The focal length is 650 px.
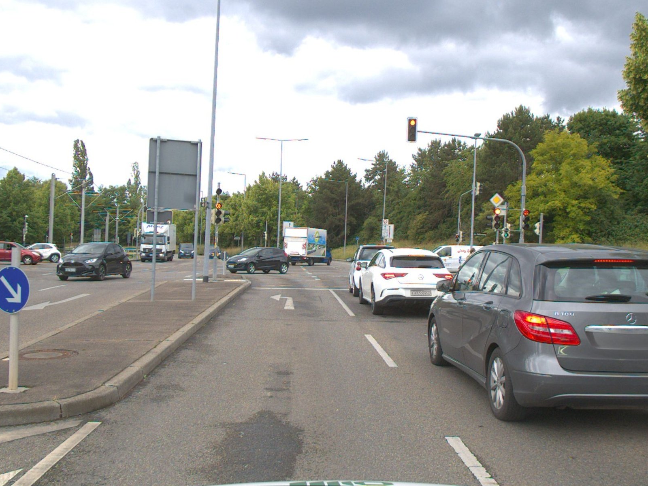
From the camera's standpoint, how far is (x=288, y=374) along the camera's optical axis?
7600 mm

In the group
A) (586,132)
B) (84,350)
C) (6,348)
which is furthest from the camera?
(586,132)

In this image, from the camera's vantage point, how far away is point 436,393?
6804mm

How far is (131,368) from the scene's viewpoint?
7.13m

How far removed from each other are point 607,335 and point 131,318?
8731mm

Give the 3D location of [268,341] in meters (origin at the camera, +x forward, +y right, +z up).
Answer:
(10.27, -0.88, -1.48)

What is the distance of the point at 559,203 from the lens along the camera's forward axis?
212 ft

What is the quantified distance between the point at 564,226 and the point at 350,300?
5343 centimetres

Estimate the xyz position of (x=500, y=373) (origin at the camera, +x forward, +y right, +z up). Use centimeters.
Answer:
(603, 161, -114)

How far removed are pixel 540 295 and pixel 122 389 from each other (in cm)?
391

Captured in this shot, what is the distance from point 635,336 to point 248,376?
4.15m

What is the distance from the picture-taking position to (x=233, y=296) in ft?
57.1

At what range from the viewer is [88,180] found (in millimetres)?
58291

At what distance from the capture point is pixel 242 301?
57.5 ft

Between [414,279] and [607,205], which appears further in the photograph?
[607,205]

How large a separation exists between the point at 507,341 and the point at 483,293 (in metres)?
1.34

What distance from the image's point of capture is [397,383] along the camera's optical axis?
733 cm

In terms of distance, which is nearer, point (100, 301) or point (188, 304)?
point (188, 304)

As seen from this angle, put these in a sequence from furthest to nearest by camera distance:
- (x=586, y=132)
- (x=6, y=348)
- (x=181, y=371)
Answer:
(x=586, y=132), (x=6, y=348), (x=181, y=371)

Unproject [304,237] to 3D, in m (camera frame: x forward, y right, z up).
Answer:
(58.49, -1.76, 0.44)

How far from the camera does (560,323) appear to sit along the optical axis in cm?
551

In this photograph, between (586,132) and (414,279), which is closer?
(414,279)

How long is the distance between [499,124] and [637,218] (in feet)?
59.3
